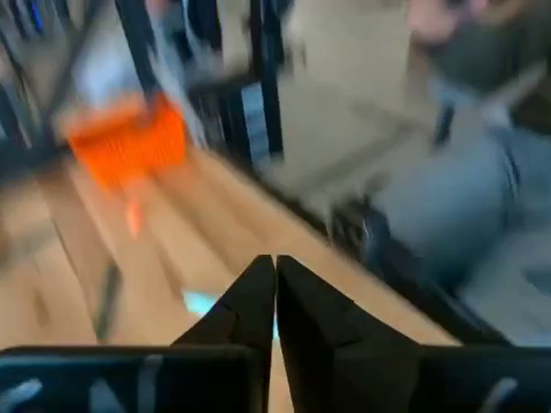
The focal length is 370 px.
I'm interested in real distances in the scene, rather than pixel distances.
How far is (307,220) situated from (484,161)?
1.220ft

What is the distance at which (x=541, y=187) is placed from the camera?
547 millimetres

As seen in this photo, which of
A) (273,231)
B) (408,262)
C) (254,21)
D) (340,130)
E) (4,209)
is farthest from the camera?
(340,130)

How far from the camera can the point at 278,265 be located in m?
0.097

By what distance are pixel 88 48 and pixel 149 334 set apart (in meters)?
0.445

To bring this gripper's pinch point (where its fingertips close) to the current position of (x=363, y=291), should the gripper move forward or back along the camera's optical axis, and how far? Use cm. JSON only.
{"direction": "forward", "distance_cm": 21.6}

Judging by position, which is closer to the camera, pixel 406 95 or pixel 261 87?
pixel 261 87

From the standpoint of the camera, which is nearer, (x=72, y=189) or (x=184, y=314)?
(x=184, y=314)

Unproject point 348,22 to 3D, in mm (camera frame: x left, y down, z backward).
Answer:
(-685, -1755, -3607)

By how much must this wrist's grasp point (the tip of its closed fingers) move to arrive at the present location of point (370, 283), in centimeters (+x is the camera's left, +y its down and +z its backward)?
(-8.1, 4.8, -22.2)

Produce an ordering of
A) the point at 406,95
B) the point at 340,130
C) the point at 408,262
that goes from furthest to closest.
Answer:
1. the point at 406,95
2. the point at 340,130
3. the point at 408,262

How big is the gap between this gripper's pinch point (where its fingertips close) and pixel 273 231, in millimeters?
285

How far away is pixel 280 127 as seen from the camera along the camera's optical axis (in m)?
0.765

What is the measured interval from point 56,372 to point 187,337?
0.098ft

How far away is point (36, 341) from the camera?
0.311 m

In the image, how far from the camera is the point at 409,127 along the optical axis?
201.9 cm

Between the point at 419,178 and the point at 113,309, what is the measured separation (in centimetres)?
47.8

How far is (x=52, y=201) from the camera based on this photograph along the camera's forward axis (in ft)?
1.564

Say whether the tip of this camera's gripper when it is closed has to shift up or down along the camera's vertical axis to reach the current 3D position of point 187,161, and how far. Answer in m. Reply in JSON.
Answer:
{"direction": "up", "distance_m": 0.084}

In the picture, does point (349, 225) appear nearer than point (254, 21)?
Yes

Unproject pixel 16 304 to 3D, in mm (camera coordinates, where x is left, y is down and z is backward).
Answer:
(257, 97, -345)

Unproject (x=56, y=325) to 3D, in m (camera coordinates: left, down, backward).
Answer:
(0.200, 0.109, -0.322)

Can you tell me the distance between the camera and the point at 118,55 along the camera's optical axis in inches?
21.85

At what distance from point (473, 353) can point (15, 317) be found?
0.410 meters

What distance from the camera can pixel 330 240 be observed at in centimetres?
37.0

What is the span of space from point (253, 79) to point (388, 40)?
281.2 centimetres

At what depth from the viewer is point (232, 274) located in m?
0.352
